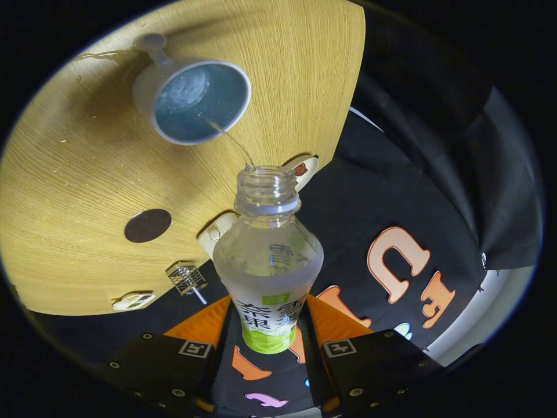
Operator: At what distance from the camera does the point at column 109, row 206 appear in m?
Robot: Close to 0.197 m.
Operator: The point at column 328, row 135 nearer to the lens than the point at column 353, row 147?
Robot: Yes
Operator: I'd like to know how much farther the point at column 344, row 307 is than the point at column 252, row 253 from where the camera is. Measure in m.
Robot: That's about 0.493 m.
